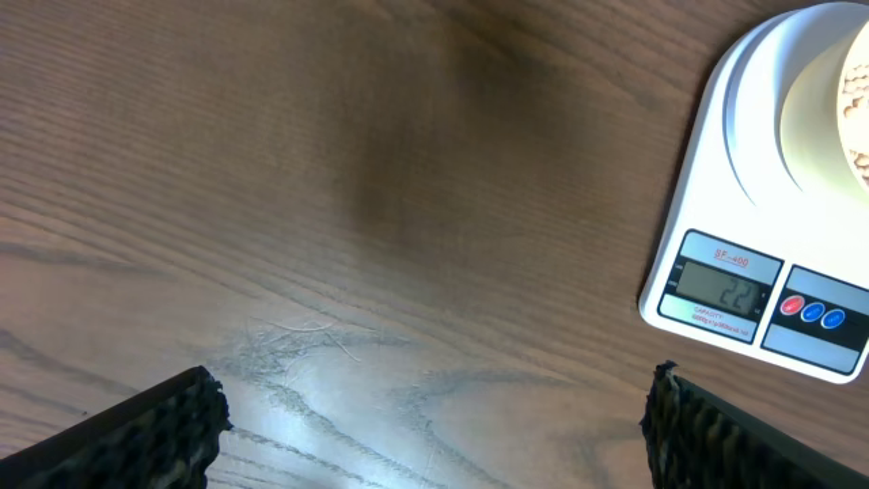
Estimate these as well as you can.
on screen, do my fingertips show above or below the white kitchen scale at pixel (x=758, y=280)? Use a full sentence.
The fingertips appear below the white kitchen scale at pixel (x=758, y=280) in the picture.

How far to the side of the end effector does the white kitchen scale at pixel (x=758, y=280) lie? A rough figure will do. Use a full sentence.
With respect to the gripper tips, the lateral displacement of the white kitchen scale is 8 in right.

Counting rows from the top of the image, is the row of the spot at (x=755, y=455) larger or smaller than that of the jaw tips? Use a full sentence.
The row number is larger for the spot at (x=755, y=455).

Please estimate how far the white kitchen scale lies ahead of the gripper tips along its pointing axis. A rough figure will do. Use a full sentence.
Projected onto the approach axis, the distance from the fingertips to the white kitchen scale comes to 6 in.

